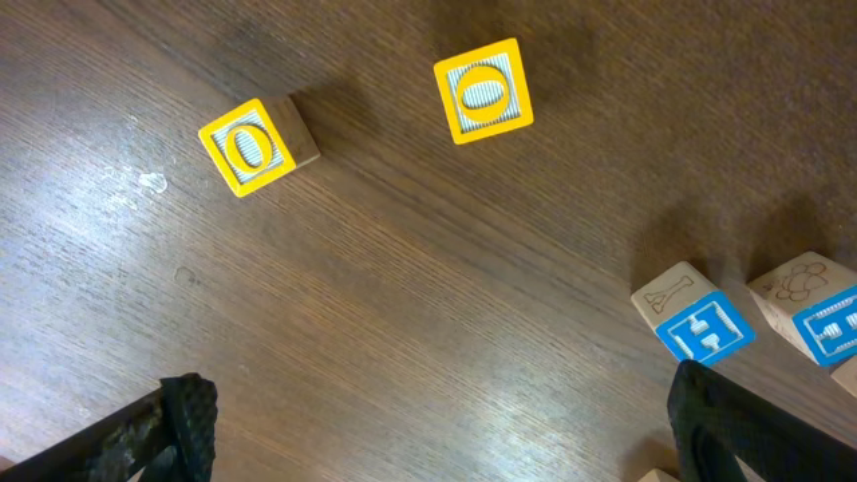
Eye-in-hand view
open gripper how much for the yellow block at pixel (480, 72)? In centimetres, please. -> 3.0 centimeters
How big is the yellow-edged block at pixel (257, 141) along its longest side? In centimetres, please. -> 4.1 centimeters
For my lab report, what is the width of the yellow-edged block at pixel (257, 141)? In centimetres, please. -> 2.9 centimeters
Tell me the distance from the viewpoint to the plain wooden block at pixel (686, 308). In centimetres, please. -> 17.7 centimeters
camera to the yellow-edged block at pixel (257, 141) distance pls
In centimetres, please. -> 16.9 centimeters
